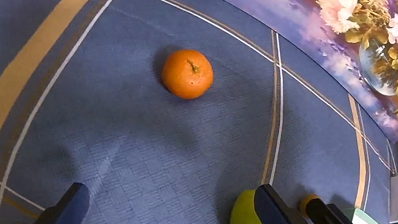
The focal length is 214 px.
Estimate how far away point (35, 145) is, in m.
0.126
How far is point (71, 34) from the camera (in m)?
0.159
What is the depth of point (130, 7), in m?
0.188
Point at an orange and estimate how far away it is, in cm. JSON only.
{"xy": [187, 73], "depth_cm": 15.0}
